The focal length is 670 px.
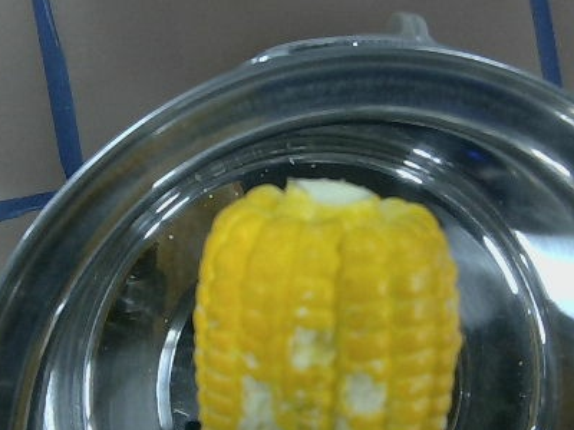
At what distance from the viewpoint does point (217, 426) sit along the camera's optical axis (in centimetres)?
13.9

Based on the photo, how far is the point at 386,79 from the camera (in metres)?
0.197

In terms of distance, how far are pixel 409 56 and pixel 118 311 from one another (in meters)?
0.125

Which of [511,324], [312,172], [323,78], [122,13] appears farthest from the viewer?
[122,13]

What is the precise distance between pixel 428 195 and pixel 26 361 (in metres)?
0.148

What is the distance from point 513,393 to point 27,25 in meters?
0.267

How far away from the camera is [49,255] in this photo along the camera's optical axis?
17.7cm

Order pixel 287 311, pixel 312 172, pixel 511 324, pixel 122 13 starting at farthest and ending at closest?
pixel 122 13
pixel 511 324
pixel 312 172
pixel 287 311

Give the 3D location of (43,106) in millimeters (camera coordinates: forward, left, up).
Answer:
(301, 112, 50)

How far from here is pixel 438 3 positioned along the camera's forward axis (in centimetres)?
33.3

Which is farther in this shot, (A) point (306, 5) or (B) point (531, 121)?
(A) point (306, 5)

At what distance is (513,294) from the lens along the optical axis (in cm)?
26.9

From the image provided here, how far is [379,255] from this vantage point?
0.132 m

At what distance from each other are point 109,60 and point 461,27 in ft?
0.566

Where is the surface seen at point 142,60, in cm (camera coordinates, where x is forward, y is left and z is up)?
(30.9, 6.7, 7.2)

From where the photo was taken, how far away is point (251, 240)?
0.446 feet

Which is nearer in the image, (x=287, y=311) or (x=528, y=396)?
(x=287, y=311)

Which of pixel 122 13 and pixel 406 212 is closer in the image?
pixel 406 212

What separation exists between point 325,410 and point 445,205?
0.448 feet

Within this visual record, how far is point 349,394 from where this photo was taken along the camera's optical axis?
0.433ft

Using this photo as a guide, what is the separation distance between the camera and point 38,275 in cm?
17.6

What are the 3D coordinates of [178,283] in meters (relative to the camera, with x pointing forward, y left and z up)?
(0.237, 0.039, -0.024)

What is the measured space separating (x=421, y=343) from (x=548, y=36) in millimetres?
263
